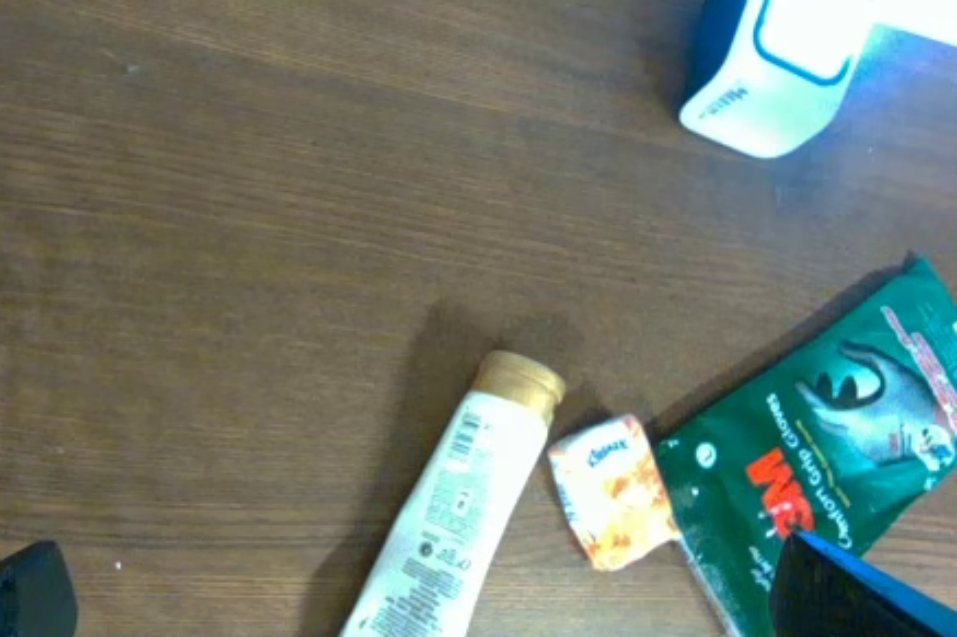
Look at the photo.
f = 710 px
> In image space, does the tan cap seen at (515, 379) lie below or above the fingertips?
above
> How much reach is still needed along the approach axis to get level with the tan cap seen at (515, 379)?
25.1 centimetres
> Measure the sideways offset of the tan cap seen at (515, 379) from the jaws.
4.7 centimetres to the right
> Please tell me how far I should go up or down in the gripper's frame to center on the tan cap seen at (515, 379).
11.4 centimetres down
